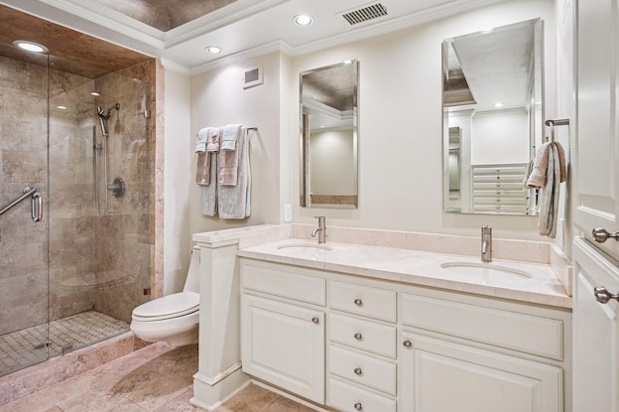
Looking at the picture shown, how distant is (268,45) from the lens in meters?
2.34

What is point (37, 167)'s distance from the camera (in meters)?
2.56

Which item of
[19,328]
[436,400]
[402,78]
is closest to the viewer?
[436,400]

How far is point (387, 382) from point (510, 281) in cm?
69

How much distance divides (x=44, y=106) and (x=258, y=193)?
192 centimetres

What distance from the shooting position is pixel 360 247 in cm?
203

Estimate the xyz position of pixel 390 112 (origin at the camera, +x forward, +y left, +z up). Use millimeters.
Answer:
(2044, -514, 594)

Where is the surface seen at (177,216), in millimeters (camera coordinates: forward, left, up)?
(2781, 1143, -94)

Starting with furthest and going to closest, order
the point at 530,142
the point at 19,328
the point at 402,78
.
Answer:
the point at 19,328, the point at 402,78, the point at 530,142

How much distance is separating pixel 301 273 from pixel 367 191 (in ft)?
2.52

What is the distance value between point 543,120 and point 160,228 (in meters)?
2.69

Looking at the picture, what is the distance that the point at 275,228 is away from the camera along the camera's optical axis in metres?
2.26

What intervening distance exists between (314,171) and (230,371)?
1.41 meters

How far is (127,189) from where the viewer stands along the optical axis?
280cm

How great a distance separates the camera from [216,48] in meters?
2.42

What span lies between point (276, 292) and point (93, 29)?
2132 millimetres

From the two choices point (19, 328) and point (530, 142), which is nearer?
point (530, 142)

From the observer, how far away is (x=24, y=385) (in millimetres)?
1918

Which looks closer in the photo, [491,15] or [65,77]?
[491,15]

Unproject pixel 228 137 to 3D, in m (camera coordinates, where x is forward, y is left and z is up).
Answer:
(2.44, 0.61, 0.52)

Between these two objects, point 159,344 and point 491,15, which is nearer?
point 491,15

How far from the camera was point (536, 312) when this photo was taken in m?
1.15

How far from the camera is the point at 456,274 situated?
1403 mm
